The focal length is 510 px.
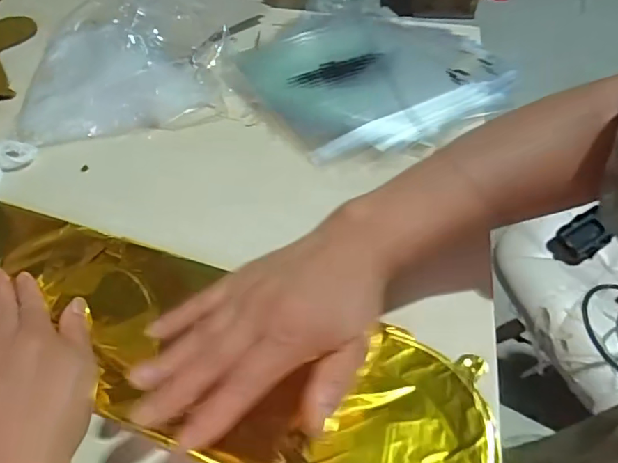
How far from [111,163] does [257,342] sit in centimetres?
27.4

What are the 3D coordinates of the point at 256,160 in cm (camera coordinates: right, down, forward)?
(-5.2, -7.0, 49.3)

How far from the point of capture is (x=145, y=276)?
0.382 m

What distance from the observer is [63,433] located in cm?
28.3

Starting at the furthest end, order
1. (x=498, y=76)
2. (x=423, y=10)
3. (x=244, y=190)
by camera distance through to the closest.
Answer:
(x=423, y=10), (x=498, y=76), (x=244, y=190)

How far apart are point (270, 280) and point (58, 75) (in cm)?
39.2

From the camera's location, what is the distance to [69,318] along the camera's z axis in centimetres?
34.4

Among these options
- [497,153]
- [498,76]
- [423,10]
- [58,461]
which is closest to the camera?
[58,461]

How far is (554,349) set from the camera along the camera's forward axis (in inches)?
31.72

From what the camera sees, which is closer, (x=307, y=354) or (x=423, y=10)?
(x=307, y=354)

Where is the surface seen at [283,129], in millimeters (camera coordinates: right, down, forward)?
(-28, -106, 523)

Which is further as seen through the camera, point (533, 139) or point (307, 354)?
point (533, 139)

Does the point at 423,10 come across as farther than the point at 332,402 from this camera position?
Yes

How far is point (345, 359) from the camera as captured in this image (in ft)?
0.994

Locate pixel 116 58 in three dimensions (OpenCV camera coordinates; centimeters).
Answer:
(-21.2, -19.1, 52.2)

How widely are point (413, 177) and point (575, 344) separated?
0.544 meters

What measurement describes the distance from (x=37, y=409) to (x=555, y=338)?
717 millimetres

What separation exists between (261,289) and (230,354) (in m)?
0.041

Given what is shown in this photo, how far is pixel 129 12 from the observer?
510 mm

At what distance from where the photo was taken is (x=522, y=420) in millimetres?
616

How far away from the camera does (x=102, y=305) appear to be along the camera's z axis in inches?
14.48

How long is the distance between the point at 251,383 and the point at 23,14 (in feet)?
2.202

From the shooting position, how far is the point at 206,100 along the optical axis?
0.546m
